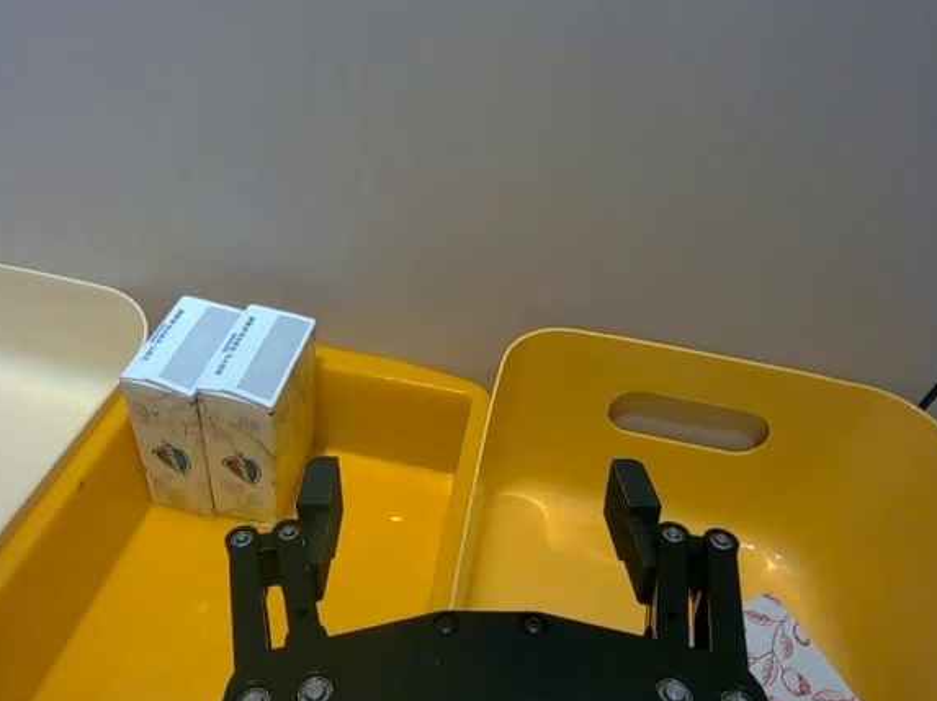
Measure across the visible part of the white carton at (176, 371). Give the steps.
Actual size ≈ 11.0 cm
Edges: (158, 501), (187, 296)
Size in the image = √((187 − 158)² + (501 − 296)²) = 207 px
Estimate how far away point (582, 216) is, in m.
0.272
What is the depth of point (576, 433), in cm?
34.2
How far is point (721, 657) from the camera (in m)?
0.116
